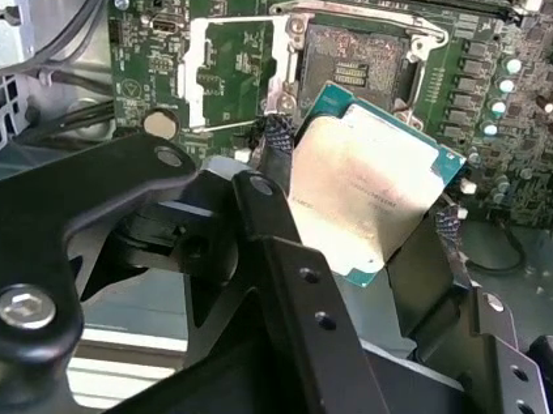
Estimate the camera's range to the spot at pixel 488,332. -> Roughly 103mm.
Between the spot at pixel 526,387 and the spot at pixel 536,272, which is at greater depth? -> The spot at pixel 536,272.
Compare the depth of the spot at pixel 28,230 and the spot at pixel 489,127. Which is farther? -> The spot at pixel 489,127.
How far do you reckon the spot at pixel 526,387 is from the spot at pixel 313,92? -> Roughly 253mm.
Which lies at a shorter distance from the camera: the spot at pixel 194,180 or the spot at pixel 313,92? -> The spot at pixel 194,180.
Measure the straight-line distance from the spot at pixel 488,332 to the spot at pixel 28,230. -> Roughly 86mm.
